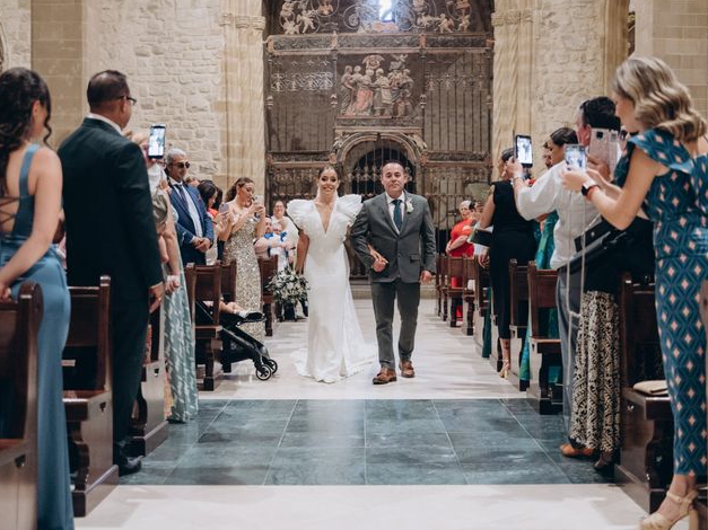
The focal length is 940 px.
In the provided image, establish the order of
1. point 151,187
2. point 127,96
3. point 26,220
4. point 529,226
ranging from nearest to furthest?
point 26,220
point 127,96
point 151,187
point 529,226

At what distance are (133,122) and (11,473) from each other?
14692 mm

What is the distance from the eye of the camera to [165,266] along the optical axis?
543cm

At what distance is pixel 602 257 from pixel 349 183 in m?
15.1

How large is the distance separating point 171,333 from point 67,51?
5779 mm

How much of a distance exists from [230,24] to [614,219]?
1425cm

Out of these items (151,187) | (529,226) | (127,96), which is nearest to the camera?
(127,96)

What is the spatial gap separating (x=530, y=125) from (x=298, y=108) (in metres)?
5.92

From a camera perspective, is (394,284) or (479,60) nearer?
(394,284)

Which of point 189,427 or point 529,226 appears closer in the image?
point 189,427

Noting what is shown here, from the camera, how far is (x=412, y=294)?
7589mm

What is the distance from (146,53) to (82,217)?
43.0 ft

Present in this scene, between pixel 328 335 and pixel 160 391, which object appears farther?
pixel 328 335

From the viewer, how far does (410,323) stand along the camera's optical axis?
767cm

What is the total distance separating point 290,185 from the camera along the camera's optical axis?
19083 millimetres

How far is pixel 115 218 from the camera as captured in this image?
4.34 metres

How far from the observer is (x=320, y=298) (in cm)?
785

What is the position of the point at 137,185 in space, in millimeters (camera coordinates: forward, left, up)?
(4310, 995, 365)

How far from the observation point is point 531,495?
4.19m

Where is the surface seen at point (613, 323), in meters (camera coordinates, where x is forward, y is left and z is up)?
(4.47, -1.24, -0.28)

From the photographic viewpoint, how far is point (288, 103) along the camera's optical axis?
66.6 ft

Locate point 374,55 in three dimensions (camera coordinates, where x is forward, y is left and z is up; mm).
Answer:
(19729, -427, 4400)

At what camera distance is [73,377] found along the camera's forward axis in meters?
4.47
